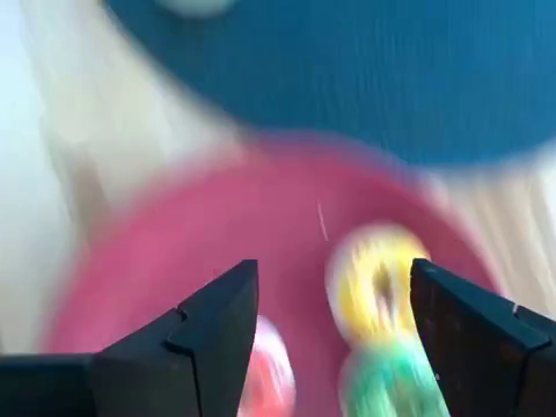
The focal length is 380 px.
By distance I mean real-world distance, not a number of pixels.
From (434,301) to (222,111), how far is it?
133 mm

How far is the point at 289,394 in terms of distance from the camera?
167 millimetres

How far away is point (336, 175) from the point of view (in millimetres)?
171

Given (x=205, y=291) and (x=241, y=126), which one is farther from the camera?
(x=241, y=126)

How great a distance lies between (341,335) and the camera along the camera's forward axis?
172 millimetres

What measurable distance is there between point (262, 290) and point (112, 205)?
0.080 metres

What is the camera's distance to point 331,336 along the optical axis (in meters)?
0.172

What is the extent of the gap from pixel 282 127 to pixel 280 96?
0.016m

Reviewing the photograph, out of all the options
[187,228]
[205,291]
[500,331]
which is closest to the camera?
[500,331]

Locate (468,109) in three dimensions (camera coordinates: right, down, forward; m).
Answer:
(0.098, -0.051, 0.187)

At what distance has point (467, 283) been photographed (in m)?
0.084

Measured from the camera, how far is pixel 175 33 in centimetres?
18.6

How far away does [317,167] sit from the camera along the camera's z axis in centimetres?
17.0

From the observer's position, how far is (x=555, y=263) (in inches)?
7.15

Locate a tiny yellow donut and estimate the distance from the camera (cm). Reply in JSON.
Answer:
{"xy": [377, 284], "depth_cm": 15.6}

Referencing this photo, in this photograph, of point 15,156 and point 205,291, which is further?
point 15,156

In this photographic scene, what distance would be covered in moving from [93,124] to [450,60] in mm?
181

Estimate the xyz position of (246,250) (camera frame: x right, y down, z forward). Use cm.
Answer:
(-1.4, 1.9, 17.4)
